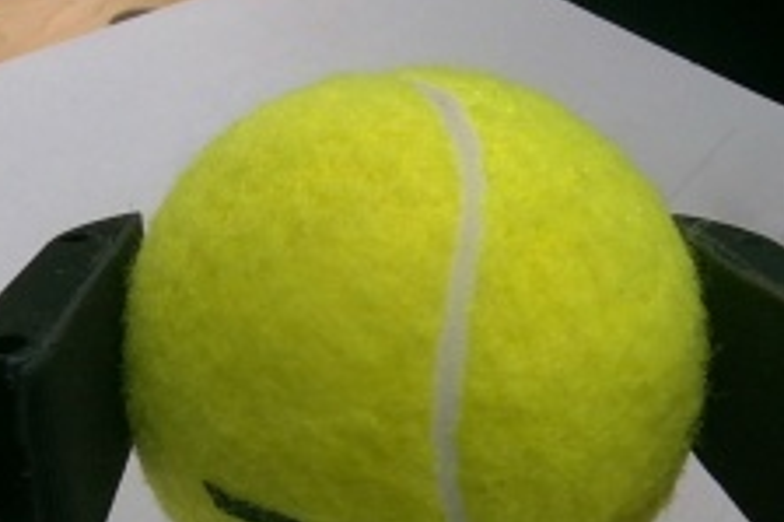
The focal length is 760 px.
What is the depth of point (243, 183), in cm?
6.5
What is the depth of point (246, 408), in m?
0.062
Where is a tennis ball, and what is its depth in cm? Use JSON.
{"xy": [418, 341], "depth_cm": 5.8}
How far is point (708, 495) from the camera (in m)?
0.282
